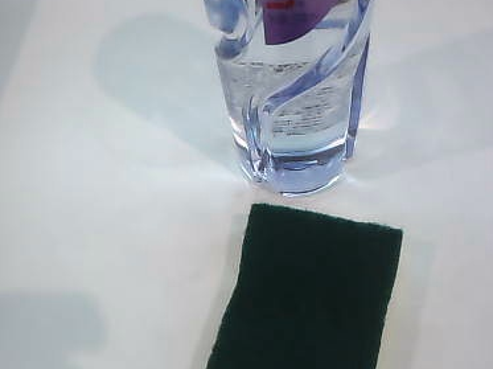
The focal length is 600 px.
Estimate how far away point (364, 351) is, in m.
0.249
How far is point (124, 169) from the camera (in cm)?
33.9
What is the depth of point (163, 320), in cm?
29.8
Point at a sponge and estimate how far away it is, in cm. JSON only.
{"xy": [303, 329], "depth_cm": 25.7}
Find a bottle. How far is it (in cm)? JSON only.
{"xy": [290, 53], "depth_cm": 20.9}
